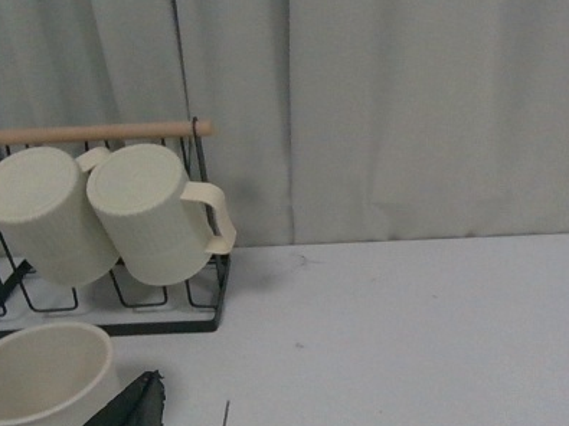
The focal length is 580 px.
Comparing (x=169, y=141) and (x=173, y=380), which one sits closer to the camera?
(x=173, y=380)

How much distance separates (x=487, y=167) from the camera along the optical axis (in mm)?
587

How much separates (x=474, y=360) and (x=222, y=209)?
244 mm

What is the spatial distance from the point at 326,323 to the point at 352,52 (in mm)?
247

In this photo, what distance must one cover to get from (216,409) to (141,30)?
324 millimetres

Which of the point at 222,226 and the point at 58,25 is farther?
the point at 58,25

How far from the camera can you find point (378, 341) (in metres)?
0.498

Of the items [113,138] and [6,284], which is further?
[6,284]

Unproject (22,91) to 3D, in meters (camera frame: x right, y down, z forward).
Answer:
(-0.244, -0.113, 0.559)

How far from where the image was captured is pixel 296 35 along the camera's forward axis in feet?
1.670

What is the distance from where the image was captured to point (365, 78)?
0.532m

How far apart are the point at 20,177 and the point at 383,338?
324 millimetres

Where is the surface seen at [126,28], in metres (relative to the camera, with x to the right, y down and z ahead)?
(-0.135, -0.158, 0.511)

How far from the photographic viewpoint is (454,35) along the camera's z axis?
51.3 cm

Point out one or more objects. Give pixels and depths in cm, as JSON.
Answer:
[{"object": "cup", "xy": [28, 395], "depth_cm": 41.3}]

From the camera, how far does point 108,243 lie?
1.611ft

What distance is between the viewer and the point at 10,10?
505 mm

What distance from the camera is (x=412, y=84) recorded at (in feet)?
1.767
